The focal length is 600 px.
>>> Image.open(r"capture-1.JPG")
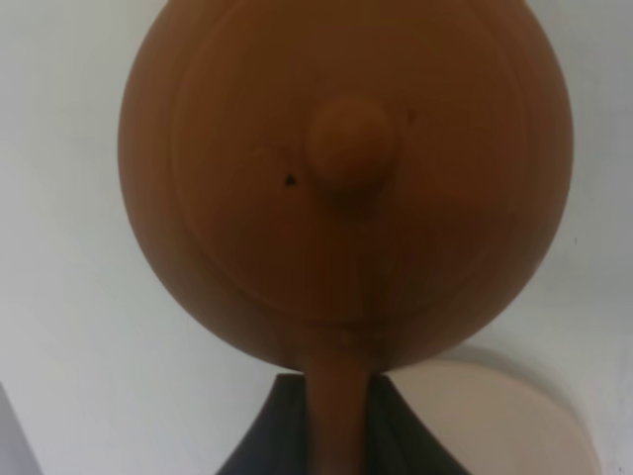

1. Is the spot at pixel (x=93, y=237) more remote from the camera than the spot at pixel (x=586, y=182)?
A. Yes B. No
A. Yes
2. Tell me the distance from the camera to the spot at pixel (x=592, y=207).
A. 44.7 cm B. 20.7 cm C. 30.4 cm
B. 20.7 cm
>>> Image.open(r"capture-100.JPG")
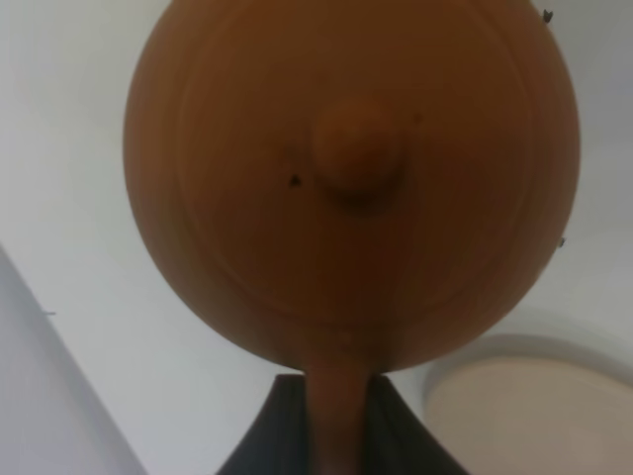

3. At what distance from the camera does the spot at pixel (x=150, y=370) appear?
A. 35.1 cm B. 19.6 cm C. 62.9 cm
A. 35.1 cm
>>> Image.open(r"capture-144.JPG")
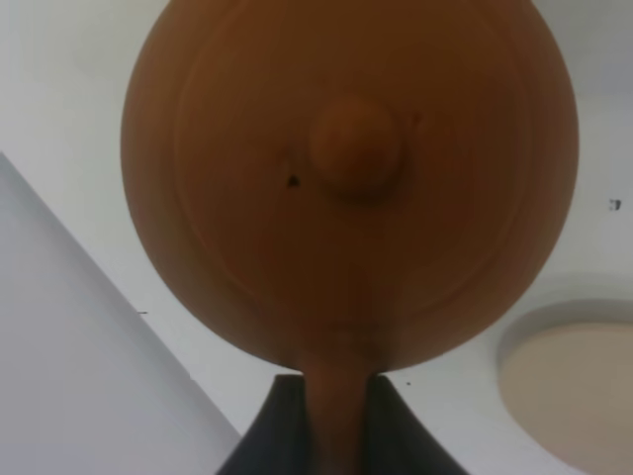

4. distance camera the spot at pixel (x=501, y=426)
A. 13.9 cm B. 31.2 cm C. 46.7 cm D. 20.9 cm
B. 31.2 cm
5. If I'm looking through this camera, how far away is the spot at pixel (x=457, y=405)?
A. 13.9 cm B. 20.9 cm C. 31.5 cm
C. 31.5 cm
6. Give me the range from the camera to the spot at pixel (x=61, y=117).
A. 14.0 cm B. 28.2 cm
B. 28.2 cm
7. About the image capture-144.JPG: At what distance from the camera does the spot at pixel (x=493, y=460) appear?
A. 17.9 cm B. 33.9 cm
B. 33.9 cm
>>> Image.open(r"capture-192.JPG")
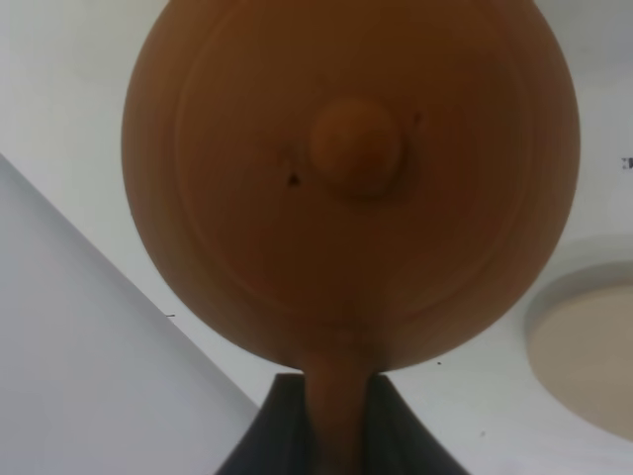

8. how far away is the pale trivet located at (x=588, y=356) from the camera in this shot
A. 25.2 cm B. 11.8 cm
A. 25.2 cm
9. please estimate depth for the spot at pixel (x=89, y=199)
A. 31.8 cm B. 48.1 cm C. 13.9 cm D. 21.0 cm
A. 31.8 cm
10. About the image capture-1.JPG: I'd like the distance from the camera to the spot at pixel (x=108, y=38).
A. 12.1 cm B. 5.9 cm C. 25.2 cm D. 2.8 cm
C. 25.2 cm
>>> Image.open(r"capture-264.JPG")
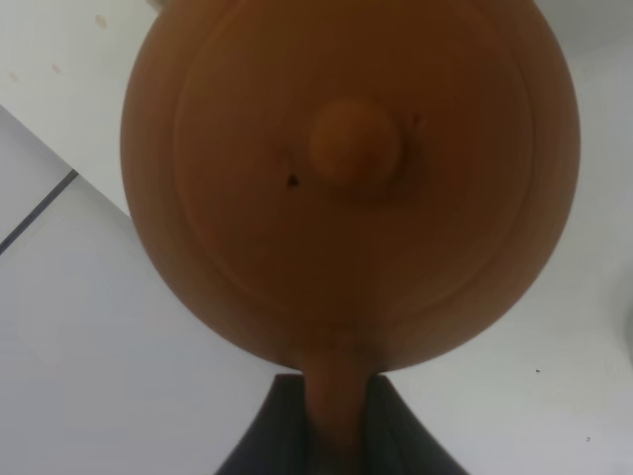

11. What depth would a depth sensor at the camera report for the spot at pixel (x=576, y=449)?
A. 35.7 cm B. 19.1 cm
A. 35.7 cm
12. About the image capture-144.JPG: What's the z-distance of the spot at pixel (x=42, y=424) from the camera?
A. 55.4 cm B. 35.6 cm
B. 35.6 cm
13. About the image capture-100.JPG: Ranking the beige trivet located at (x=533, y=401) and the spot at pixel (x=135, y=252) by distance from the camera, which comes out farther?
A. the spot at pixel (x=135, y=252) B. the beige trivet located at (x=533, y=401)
A. the spot at pixel (x=135, y=252)
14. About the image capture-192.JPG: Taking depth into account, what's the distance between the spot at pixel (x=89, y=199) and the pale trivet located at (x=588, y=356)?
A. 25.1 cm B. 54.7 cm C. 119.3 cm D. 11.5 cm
A. 25.1 cm
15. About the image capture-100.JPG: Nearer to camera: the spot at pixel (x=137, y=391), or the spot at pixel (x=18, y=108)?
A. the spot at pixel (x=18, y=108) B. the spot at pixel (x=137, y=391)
A. the spot at pixel (x=18, y=108)
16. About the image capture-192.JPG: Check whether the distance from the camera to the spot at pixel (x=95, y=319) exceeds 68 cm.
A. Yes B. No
B. No
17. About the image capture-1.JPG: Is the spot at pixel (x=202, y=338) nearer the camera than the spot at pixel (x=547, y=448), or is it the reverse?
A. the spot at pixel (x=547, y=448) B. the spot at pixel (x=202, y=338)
A. the spot at pixel (x=547, y=448)
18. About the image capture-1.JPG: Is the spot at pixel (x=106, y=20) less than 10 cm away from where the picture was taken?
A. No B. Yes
A. No
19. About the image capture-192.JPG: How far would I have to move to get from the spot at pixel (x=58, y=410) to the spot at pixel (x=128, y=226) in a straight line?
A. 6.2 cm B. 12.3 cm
B. 12.3 cm
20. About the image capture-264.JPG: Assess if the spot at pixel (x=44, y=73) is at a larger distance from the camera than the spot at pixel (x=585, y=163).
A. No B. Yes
B. Yes
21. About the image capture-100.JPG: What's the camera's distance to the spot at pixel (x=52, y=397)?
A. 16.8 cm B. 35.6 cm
B. 35.6 cm
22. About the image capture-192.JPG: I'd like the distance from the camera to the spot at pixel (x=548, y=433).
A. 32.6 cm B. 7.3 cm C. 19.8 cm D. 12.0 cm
A. 32.6 cm
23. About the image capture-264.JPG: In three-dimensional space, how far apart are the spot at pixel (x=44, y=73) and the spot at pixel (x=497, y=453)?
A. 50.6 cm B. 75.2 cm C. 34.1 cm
C. 34.1 cm
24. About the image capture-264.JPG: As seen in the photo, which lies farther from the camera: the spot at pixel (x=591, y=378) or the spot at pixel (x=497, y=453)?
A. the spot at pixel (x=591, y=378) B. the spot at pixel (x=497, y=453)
B. the spot at pixel (x=497, y=453)
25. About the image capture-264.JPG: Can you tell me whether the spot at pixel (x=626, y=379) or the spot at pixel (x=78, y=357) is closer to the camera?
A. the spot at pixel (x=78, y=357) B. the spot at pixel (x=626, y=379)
B. the spot at pixel (x=626, y=379)
